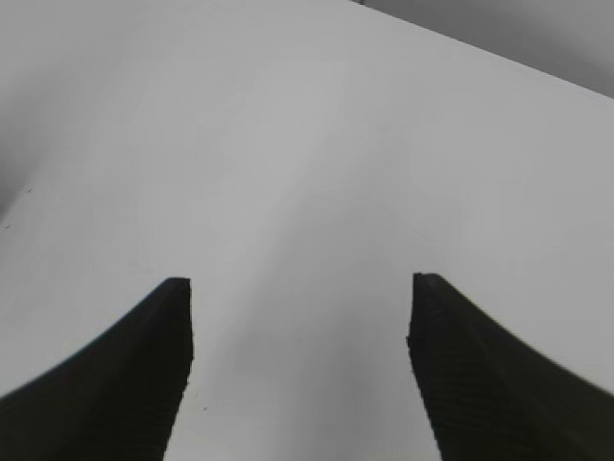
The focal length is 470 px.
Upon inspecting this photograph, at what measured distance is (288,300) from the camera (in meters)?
0.336

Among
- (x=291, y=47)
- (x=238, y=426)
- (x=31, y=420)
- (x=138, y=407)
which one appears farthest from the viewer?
(x=291, y=47)

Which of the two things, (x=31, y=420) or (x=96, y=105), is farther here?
(x=96, y=105)

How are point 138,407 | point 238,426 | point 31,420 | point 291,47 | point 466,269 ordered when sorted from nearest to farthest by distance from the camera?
point 31,420 < point 138,407 < point 238,426 < point 466,269 < point 291,47

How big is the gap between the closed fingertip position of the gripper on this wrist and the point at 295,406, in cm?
21.3

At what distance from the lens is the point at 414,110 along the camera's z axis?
423 millimetres

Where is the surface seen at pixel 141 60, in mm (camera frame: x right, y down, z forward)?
(-143, -130, 404)

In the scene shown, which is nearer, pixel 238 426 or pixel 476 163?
pixel 238 426

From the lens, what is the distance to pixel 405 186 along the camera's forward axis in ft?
1.275

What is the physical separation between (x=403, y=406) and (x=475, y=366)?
261mm

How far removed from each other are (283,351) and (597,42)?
1.358 ft

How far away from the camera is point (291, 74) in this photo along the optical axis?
420 millimetres

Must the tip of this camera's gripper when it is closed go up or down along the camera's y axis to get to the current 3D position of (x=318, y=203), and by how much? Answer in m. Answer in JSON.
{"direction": "up", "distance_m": 0.033}

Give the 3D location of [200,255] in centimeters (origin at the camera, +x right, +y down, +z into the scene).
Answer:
(-7.9, 3.1, 34.0)

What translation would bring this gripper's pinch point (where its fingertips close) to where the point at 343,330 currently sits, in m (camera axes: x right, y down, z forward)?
(0.026, 0.058, 0.212)

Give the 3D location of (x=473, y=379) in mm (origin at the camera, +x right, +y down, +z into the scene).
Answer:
(29, 29, 83)

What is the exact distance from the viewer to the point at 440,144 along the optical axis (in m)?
0.412

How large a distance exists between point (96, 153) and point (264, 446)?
0.796ft

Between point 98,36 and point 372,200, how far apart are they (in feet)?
0.898

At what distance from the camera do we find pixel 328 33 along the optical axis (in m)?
0.446

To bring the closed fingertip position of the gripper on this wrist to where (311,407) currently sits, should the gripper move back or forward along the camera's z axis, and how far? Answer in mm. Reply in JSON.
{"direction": "forward", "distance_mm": 189}

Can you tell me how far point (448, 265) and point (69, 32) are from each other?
1.214ft

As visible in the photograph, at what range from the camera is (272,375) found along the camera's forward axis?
1.033ft

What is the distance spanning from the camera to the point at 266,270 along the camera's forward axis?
34.2 cm

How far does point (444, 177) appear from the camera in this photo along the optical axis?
1.308 feet

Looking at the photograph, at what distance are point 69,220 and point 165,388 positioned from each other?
277 millimetres

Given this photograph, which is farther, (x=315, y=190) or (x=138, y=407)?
(x=315, y=190)
